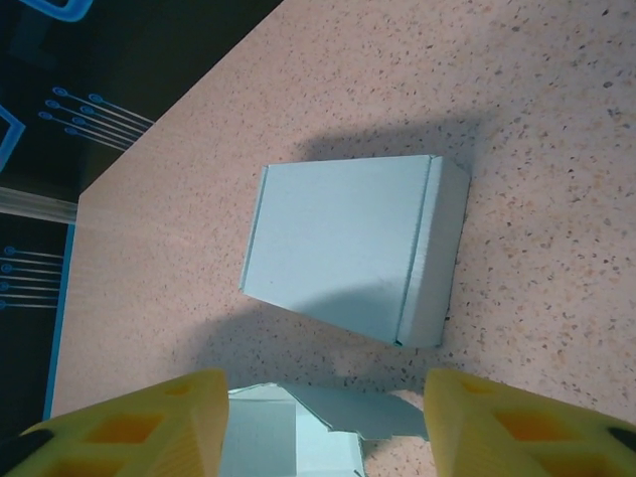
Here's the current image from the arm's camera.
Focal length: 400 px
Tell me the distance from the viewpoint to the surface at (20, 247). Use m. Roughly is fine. 0.82
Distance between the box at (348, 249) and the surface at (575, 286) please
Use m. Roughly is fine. 0.12
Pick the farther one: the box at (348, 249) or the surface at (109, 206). surface at (109, 206)
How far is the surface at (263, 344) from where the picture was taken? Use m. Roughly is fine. 0.34
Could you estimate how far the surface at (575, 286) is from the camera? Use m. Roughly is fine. 0.19
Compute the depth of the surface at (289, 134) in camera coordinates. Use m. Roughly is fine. 0.36
